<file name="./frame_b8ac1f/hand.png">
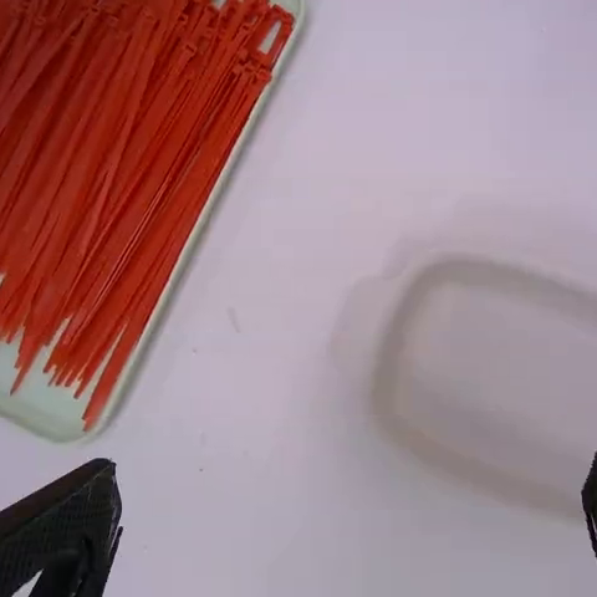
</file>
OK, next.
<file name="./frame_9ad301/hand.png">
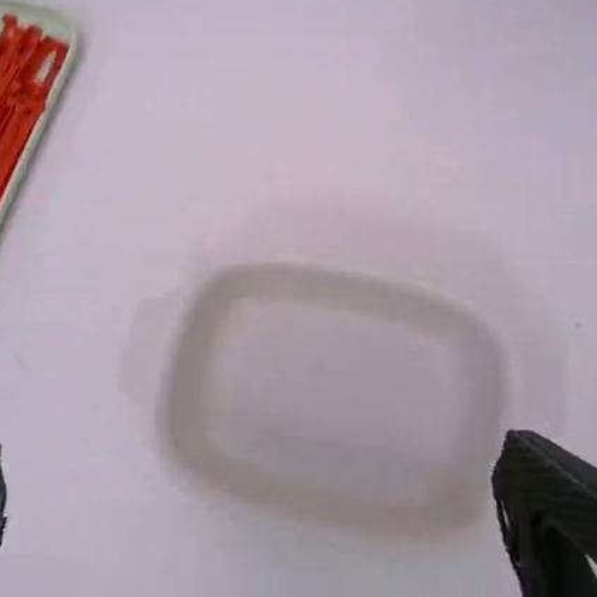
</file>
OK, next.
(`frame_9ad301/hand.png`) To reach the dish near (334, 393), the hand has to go right.
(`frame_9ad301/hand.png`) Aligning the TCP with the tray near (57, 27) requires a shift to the left.
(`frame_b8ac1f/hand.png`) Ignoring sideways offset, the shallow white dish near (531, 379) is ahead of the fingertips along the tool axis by 19.7 centimetres.
